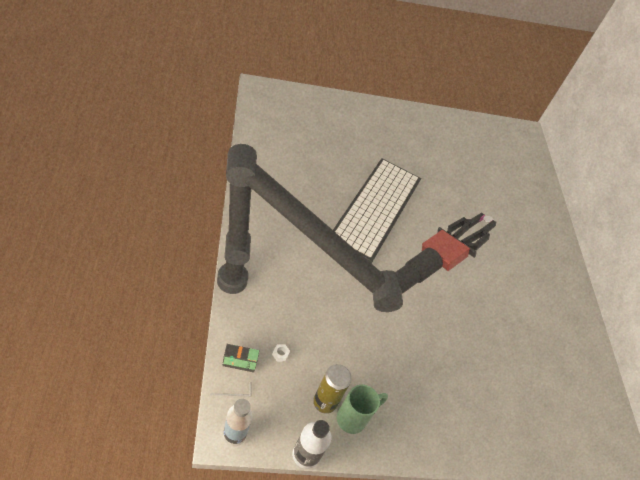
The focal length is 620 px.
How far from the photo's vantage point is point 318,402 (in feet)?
4.209

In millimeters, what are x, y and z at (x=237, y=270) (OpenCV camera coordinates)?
(-184, 68, 1384)

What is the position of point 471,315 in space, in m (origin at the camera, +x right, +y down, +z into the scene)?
(0.376, 0.187, 1.539)

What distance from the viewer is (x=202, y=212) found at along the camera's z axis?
2697 mm

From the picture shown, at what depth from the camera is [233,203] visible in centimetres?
120.5

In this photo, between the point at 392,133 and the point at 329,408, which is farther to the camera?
the point at 392,133

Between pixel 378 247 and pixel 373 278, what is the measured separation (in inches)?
18.19

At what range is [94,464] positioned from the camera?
1.996 metres

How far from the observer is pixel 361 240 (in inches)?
62.59

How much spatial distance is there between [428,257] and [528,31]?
11.572ft

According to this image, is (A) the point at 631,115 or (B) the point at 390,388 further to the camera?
(A) the point at 631,115

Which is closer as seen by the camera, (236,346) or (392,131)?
(236,346)

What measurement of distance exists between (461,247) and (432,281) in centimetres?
37.3

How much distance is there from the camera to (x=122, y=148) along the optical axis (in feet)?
9.266

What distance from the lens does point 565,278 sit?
167.7cm

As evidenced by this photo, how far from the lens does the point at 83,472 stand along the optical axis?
1.975 metres

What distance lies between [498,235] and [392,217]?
1.024 feet
